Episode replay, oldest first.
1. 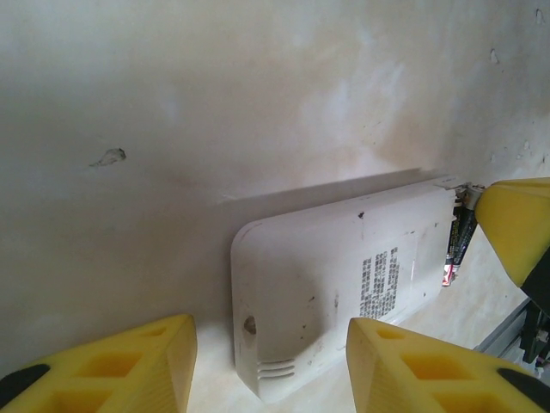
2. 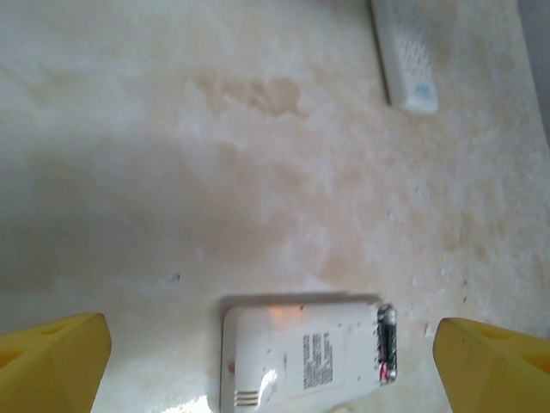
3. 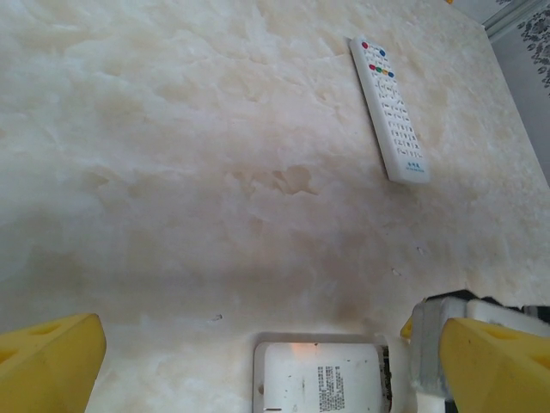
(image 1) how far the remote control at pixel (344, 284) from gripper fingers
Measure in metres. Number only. 0.026
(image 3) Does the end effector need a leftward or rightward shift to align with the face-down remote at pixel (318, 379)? right
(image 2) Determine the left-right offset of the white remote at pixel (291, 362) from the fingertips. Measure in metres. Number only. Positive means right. 0.010
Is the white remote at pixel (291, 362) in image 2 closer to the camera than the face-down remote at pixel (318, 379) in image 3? yes
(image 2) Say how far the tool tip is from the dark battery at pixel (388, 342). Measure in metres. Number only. 0.153
